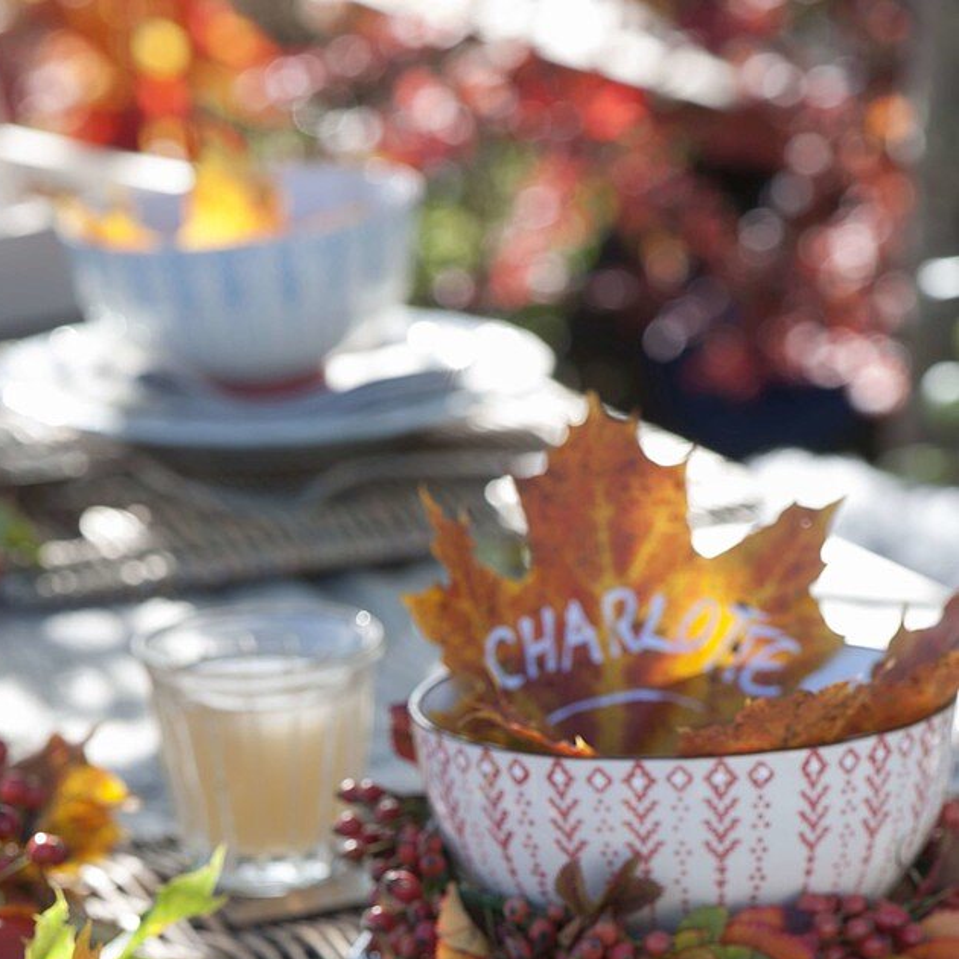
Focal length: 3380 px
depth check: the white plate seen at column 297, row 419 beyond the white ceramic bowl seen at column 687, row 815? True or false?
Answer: true
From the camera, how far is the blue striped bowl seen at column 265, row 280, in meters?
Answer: 1.423
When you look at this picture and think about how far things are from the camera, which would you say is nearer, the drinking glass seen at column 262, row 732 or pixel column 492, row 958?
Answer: pixel column 492, row 958
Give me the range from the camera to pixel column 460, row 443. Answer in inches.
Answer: 60.8
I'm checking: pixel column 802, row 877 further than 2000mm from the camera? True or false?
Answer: false
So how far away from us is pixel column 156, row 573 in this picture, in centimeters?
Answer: 140.4
